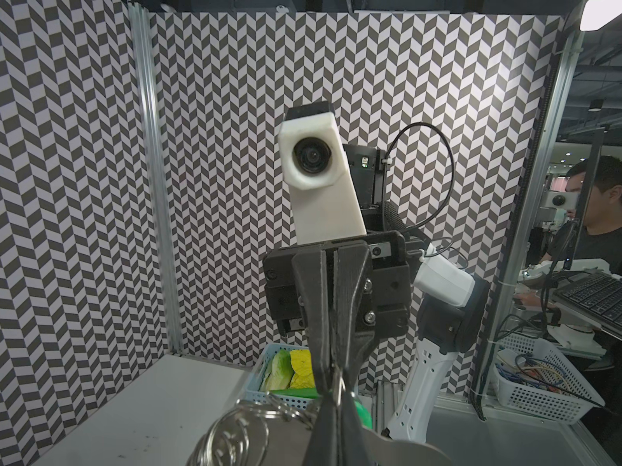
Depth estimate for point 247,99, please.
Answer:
~68 centimeters
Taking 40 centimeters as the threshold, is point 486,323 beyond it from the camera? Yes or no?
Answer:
yes
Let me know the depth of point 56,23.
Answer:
~53 centimeters
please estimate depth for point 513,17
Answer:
~54 centimeters
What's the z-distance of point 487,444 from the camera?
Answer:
~60 centimeters
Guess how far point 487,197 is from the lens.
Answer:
~61 centimeters
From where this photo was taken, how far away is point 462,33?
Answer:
~56 centimeters
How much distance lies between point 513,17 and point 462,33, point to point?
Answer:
~10 centimeters
